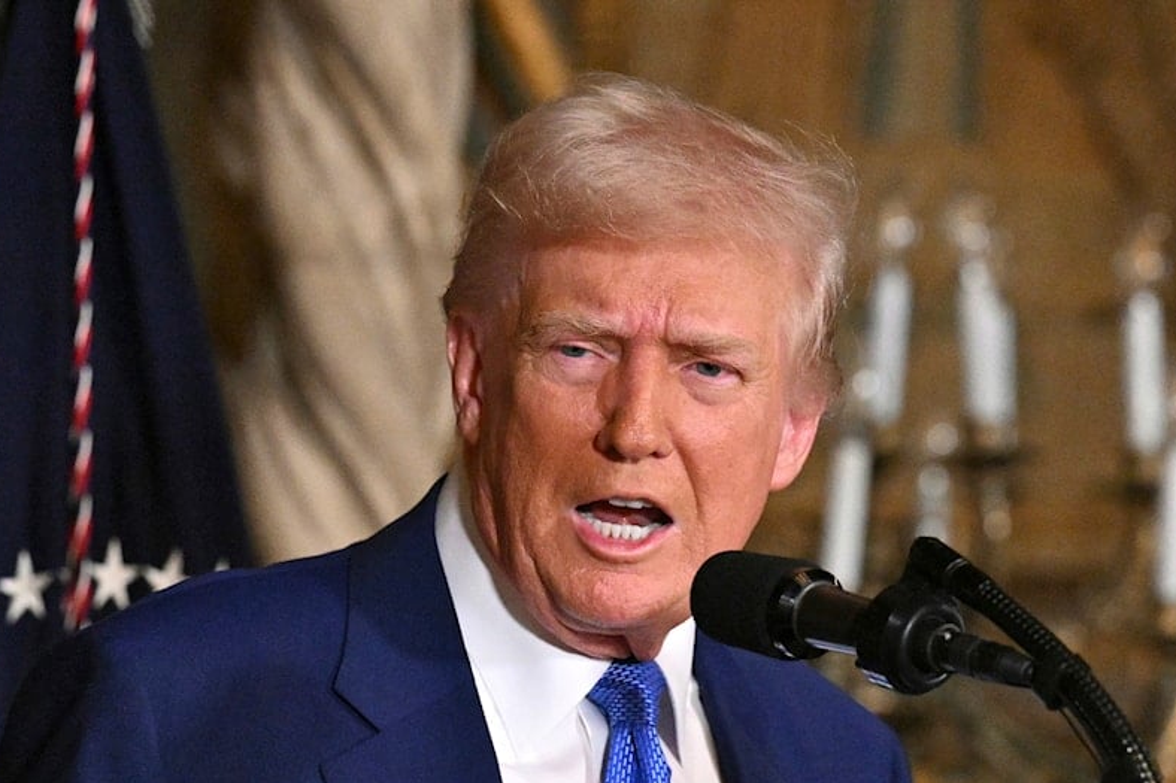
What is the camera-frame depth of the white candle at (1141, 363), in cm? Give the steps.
Opposite edges: (1143, 289), (1149, 457)
Real size across the line of sight ≈ 32.2 cm
Apparent size = √((1149 - 1143)² + (457 - 289)²) = 168 px
Focal length ≈ 4550 px
Depth = focal length · real size / apparent size = 4550 · 32.2 / 168 = 872.1 cm
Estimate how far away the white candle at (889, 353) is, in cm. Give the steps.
Opposite edges: (897, 262), (882, 425)
Real size across the line of sight ≈ 31.3 cm
Apparent size = √((897 - 882)² + (425 - 262)²) = 164 px
Depth = focal length · real size / apparent size = 4550 · 31.3 / 164 = 868.4 cm
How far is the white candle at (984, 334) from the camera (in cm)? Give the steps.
Opposite edges: (980, 259), (992, 429)
Real size across the line of sight ≈ 31.8 cm
Apparent size = √((992 - 980)² + (429 - 259)²) = 170 px
Depth = focal length · real size / apparent size = 4550 · 31.8 / 170 = 851.1 cm
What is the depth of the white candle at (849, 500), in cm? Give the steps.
Opposite edges: (859, 429), (842, 584)
Real size across the line of sight ≈ 28.3 cm
Apparent size = √((859 - 842)² + (584 - 429)²) = 156 px
Depth = focal length · real size / apparent size = 4550 · 28.3 / 156 = 825.4 cm
